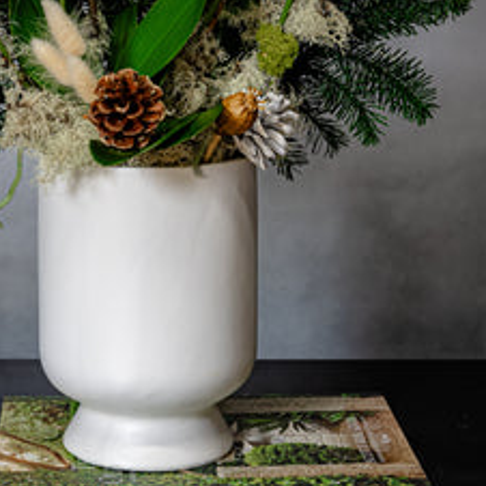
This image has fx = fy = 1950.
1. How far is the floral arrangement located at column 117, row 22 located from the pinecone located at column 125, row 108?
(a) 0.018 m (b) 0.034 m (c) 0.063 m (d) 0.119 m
d
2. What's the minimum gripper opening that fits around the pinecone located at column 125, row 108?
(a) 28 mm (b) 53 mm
b
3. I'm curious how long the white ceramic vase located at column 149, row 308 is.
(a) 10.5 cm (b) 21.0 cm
b
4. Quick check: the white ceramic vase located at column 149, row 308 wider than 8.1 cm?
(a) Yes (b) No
a
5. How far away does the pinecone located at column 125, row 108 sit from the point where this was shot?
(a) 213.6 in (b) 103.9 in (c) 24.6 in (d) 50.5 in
d
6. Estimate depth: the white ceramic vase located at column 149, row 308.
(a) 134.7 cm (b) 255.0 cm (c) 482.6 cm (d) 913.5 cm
a
